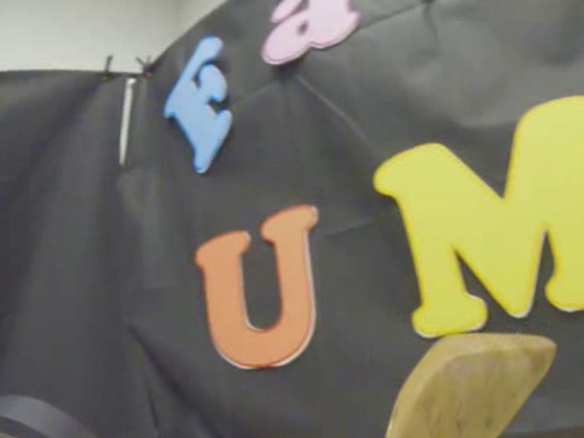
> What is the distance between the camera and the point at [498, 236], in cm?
54.6cm or so.
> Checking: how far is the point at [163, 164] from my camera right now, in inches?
Somewhere near 46.7in.
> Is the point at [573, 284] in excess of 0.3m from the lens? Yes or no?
yes
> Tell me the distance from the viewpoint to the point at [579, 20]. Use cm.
About 49.8cm.
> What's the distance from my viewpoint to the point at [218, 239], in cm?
Looks like 95.7cm.
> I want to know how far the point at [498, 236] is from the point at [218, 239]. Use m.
About 0.591m, straight-line.
